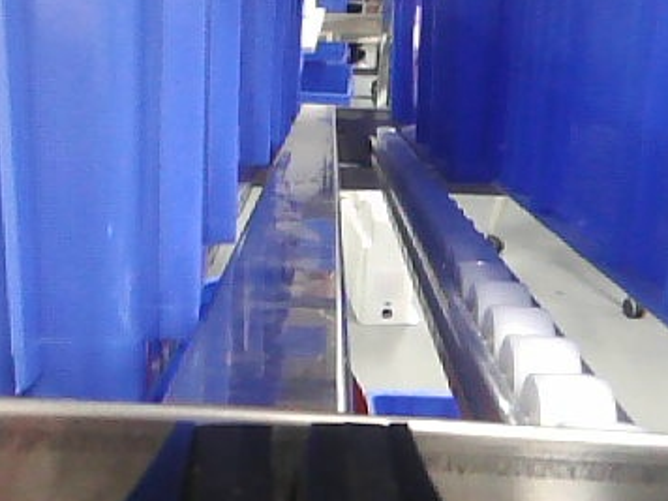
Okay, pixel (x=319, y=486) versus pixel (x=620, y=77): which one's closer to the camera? Pixel (x=319, y=486) is nearer.
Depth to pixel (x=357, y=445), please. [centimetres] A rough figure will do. The depth is 10 cm.
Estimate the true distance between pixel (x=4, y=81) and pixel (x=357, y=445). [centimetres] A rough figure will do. 14 cm or so.
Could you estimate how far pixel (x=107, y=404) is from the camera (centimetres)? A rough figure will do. 19 cm.
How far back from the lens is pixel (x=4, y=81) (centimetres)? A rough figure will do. About 20 cm.
